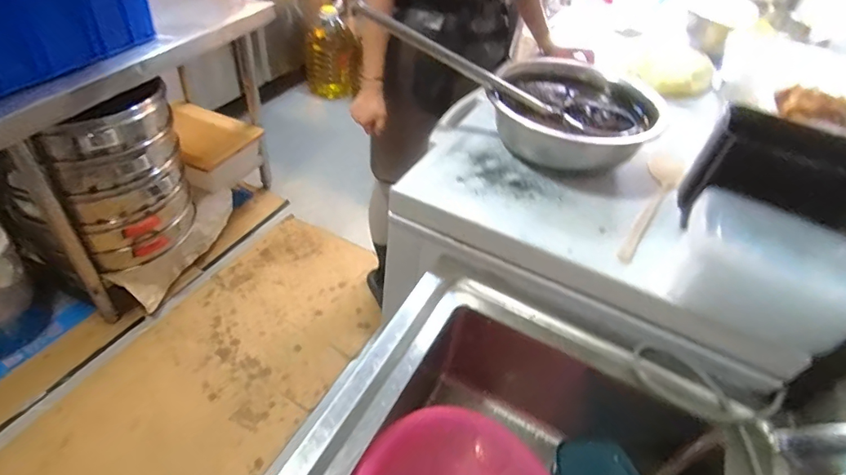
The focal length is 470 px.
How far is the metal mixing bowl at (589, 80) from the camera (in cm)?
90.4
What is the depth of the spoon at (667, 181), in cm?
81.5
